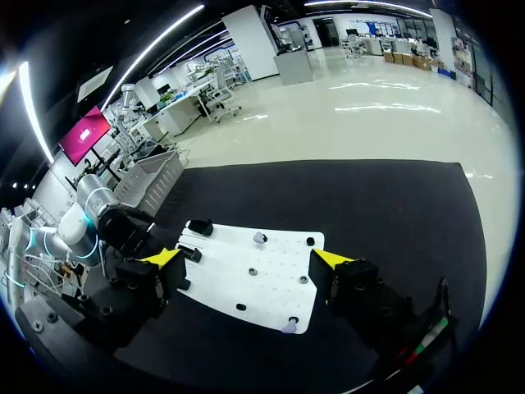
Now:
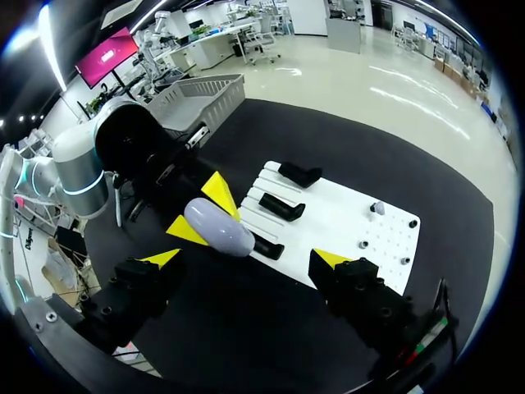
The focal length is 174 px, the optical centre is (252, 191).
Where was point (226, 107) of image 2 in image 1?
[168, 181]
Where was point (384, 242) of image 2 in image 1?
[277, 266]
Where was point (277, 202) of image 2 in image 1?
[188, 250]
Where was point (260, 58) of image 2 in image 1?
[223, 115]
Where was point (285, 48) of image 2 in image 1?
[246, 98]
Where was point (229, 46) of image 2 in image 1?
[194, 108]
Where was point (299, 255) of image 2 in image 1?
[205, 286]
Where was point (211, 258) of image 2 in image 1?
hidden
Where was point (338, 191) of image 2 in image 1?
[231, 232]
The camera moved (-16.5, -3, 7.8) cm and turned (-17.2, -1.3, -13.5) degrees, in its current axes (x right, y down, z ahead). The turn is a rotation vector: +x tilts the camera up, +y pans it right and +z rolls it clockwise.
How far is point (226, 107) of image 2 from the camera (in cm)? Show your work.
Match in image 1: (168, 181)
Lens distortion: too large to triangulate
Depth by eye ~ 40.4 cm
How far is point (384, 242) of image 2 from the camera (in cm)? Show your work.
Match in image 1: (277, 266)
Lens distortion: too large to triangulate
Depth by eye ~ 18.8 cm
